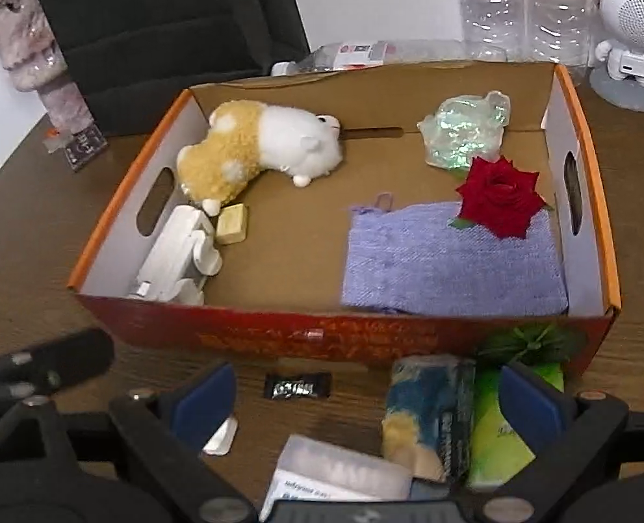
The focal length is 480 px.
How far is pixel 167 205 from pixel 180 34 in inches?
6.63

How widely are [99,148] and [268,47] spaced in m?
0.251

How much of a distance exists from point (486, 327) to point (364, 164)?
21.5cm

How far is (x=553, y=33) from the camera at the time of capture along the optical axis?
35.9 cm

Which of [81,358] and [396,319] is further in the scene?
[396,319]

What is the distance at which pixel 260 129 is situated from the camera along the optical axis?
38.3 centimetres

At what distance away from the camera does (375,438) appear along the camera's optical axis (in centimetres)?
26.0

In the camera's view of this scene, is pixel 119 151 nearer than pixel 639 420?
No

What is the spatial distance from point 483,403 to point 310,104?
287 millimetres

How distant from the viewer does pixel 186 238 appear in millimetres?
350

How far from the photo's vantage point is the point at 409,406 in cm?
23.7

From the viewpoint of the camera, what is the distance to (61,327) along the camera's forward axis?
376 mm

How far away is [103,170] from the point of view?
506 mm

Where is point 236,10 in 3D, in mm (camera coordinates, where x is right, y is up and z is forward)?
(-79, 216, 374)

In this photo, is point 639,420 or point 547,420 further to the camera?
point 547,420

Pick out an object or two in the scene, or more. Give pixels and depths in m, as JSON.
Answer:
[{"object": "white card", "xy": [333, 475], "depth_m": 0.210}, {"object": "small yellow block", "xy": [232, 223], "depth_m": 0.374}, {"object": "cardboard box", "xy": [605, 242], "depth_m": 0.212}, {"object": "purple cloth", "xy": [433, 264], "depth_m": 0.308}, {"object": "small black wrapper", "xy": [298, 386], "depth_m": 0.288}, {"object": "red rose", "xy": [502, 196], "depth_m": 0.295}]

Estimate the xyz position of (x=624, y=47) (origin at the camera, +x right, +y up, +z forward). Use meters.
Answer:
(0.274, 0.199, 0.348)

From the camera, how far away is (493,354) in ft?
0.775
